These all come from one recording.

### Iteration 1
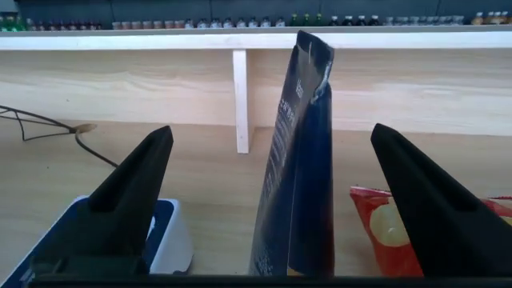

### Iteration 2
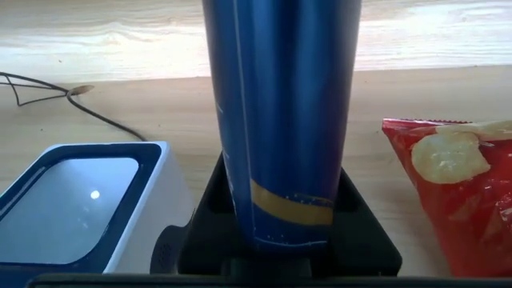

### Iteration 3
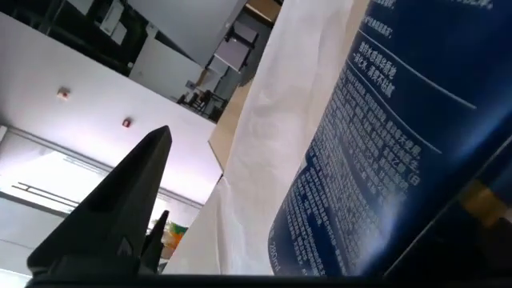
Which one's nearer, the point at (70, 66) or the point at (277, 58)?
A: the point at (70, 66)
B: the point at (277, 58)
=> B
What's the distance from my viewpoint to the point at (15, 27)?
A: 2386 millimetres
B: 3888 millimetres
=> A
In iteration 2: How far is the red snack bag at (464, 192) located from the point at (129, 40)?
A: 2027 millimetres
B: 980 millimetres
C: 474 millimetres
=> C
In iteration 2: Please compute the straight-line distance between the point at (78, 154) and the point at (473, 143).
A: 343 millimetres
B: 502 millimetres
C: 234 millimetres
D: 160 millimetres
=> C
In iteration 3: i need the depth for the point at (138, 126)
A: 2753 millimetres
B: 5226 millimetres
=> A
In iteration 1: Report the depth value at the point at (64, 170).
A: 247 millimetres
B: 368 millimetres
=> B
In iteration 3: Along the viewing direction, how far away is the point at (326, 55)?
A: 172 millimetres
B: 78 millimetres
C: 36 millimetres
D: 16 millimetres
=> A
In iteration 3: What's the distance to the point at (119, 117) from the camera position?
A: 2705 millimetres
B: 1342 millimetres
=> A
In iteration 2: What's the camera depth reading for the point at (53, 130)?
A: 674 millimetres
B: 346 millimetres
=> B
